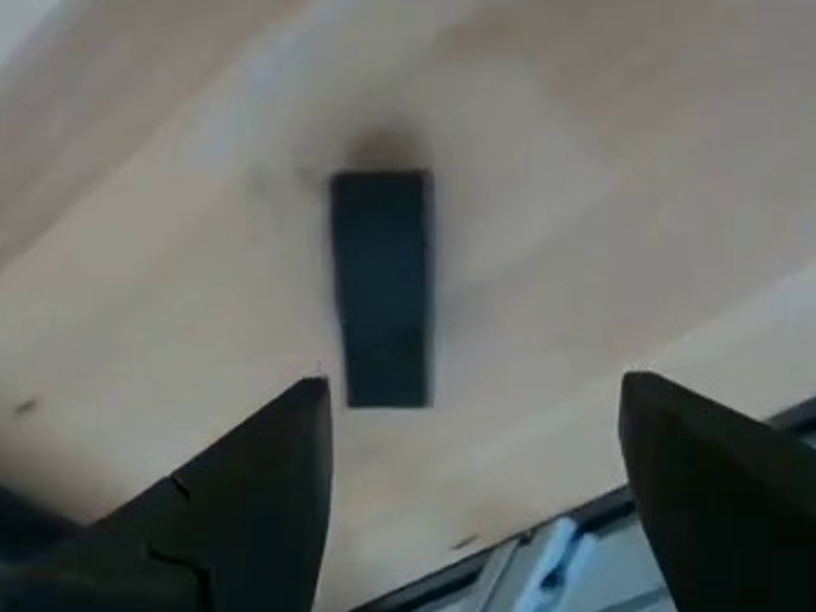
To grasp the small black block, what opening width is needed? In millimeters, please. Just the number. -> 21
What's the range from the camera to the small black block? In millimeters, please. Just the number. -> 161
